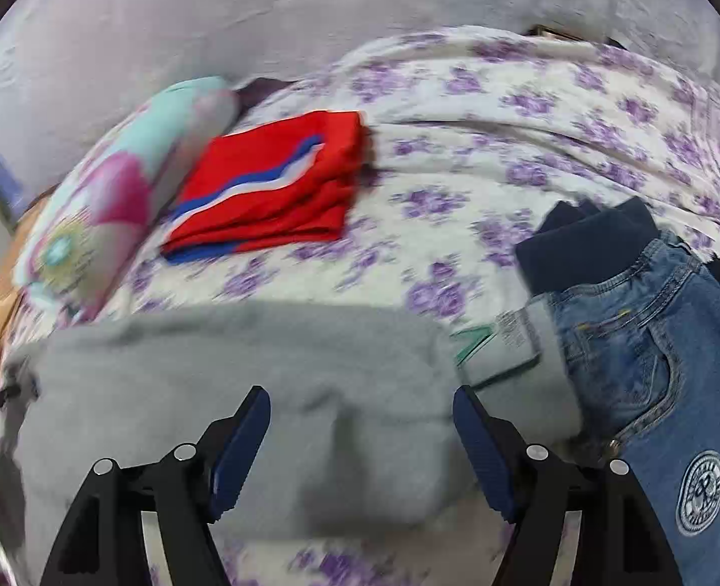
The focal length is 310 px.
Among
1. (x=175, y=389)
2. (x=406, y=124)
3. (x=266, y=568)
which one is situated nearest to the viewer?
(x=266, y=568)

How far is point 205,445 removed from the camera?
0.238 ft

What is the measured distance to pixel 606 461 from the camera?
108mm

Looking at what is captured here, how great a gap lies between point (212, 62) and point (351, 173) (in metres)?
0.41

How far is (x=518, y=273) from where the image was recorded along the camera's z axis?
0.20 m

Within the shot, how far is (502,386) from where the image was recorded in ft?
0.46

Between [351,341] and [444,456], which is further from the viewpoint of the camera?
[351,341]

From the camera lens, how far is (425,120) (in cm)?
30.5

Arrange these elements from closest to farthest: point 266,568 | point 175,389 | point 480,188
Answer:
point 266,568, point 175,389, point 480,188

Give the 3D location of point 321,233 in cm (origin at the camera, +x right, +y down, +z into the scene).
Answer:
(-3.4, -5.3, 27.1)

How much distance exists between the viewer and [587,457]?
118mm

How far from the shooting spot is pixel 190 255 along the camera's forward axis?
0.30m

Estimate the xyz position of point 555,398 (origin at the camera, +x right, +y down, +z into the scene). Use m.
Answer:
(0.099, 0.051, 0.127)

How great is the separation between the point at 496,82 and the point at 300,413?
0.37 meters

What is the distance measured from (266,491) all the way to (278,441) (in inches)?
1.30

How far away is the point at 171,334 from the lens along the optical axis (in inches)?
9.45

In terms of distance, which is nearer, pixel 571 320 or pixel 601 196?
pixel 571 320

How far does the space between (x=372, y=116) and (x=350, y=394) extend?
0.31 metres

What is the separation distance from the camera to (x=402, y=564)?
0.371ft

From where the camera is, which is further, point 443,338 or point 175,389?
point 175,389

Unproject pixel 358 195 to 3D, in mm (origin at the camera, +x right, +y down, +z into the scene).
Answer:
(-2, -95, 292)

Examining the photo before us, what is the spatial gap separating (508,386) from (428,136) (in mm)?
259

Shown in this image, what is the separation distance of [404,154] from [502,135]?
0.353 feet
